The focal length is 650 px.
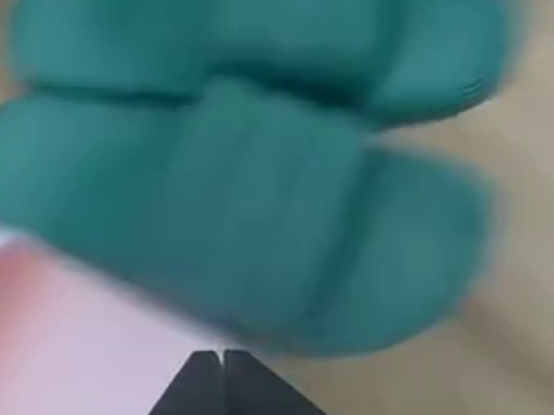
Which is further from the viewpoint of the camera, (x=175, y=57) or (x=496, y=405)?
(x=496, y=405)

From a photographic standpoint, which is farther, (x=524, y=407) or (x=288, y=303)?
(x=524, y=407)

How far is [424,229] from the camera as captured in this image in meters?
0.285

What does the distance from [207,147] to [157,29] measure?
0.348 ft

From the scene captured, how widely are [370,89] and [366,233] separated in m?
0.065

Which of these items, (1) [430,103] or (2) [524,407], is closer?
(1) [430,103]

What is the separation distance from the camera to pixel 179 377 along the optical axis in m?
0.092

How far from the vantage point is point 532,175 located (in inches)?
18.37

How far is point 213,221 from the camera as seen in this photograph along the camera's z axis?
0.266 m

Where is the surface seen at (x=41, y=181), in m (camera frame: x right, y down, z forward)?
(-0.120, -0.014, 0.318)

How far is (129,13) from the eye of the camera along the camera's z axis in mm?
354

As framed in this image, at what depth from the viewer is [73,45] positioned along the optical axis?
1.145ft

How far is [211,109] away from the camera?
0.277m

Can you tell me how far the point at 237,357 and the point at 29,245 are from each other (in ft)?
0.721

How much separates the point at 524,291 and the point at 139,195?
0.855 ft

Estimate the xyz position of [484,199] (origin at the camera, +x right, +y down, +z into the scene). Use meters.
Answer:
(0.082, -0.002, 0.283)

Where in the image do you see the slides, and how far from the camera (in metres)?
(227, 157), 0.271 metres

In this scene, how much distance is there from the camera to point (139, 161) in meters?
0.310
